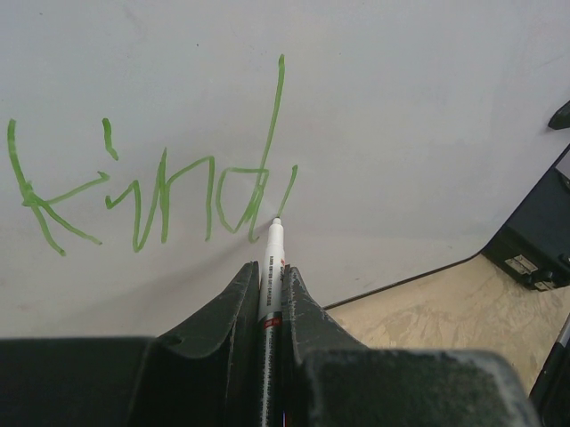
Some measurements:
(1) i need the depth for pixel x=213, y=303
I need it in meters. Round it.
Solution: 0.09 meters
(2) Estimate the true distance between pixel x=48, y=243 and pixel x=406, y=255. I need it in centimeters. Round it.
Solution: 25 centimeters
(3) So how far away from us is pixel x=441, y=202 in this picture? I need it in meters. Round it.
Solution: 0.26 meters
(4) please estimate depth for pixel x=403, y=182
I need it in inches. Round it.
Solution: 9 inches
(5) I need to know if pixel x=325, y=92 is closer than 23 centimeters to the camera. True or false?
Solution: true
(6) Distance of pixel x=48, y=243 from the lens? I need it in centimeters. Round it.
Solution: 14 centimeters
